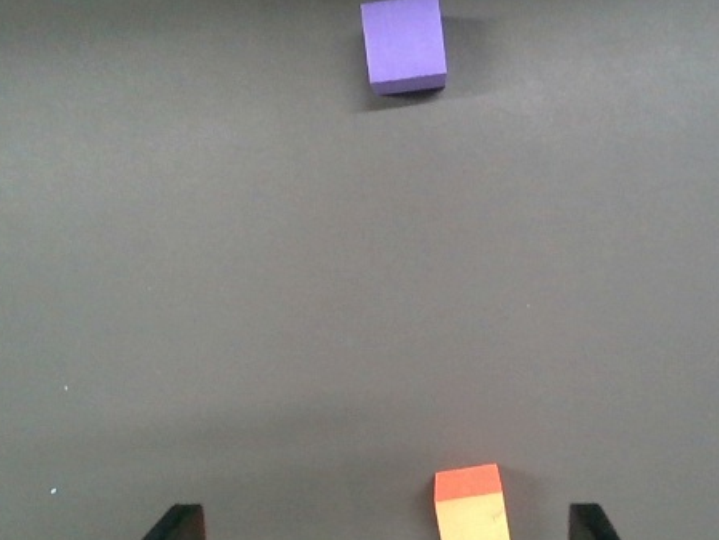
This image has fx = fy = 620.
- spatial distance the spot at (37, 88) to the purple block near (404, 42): 343 millimetres
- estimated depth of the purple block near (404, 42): 494 millimetres
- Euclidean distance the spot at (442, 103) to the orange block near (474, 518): 368 millimetres
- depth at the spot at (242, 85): 573 millimetres
